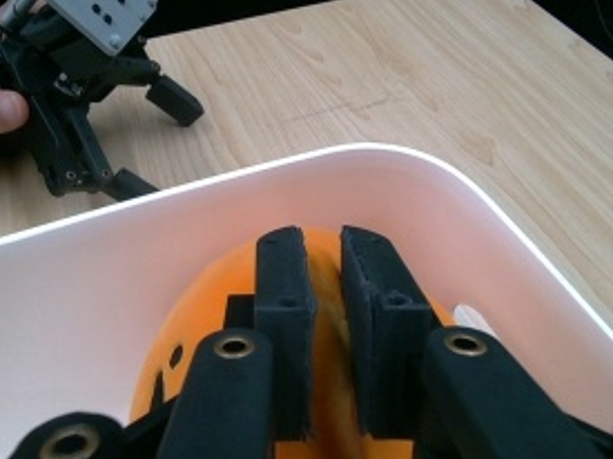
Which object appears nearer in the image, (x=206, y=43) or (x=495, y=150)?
(x=495, y=150)

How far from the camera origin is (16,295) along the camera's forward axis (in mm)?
142

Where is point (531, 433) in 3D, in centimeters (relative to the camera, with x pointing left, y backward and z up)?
(-2.5, -5.5, -2.3)

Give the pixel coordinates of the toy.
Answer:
(212, 284)

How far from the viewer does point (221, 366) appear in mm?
64

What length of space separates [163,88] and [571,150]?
309 millimetres

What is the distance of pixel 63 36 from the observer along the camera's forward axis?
25.0cm

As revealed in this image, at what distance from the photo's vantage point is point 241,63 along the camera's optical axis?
0.424m

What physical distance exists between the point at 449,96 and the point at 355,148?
288 millimetres

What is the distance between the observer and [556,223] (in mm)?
334

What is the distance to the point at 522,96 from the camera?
414mm

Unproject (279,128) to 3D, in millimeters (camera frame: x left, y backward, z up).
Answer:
(21, -378, 79)

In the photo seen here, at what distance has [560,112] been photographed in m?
0.404

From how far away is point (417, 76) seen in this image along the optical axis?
16.70 inches

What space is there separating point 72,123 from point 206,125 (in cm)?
11.8

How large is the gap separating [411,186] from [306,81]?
0.279 metres

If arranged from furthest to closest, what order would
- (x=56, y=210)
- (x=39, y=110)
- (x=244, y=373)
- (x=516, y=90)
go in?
(x=516, y=90)
(x=56, y=210)
(x=39, y=110)
(x=244, y=373)

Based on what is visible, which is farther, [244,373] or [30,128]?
[30,128]
